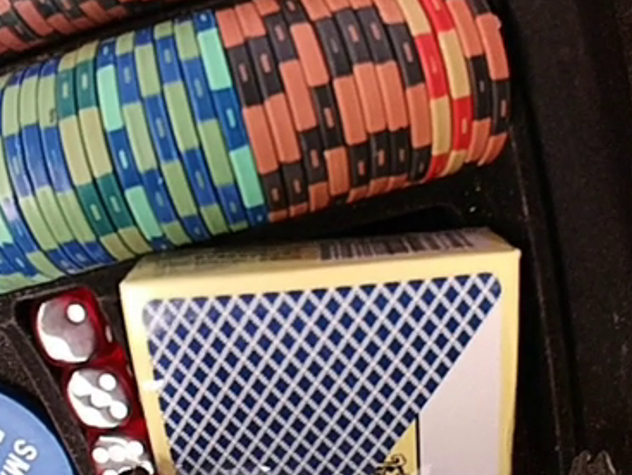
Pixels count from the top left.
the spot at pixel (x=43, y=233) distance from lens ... 89 mm.
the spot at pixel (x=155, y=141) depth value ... 85 mm.
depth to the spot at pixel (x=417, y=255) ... 92 mm.
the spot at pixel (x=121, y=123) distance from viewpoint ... 84 mm.
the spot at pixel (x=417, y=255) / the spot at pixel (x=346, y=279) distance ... 12 mm.
